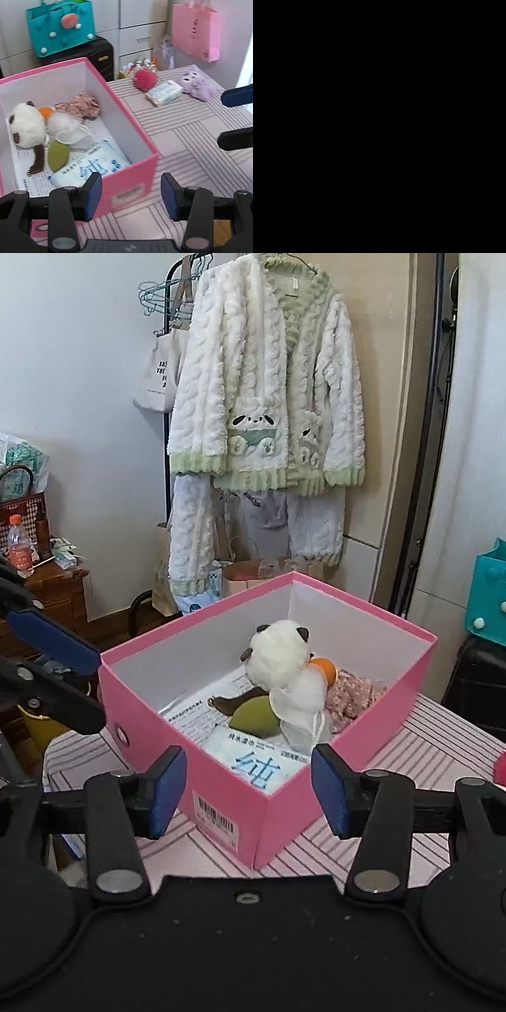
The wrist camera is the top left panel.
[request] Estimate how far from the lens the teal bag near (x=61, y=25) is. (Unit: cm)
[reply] 87.9 cm
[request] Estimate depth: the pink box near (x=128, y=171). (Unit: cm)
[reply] 26.9 cm
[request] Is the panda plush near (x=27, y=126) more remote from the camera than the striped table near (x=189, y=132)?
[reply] nope
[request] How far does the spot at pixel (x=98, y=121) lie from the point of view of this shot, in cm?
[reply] 47.1 cm
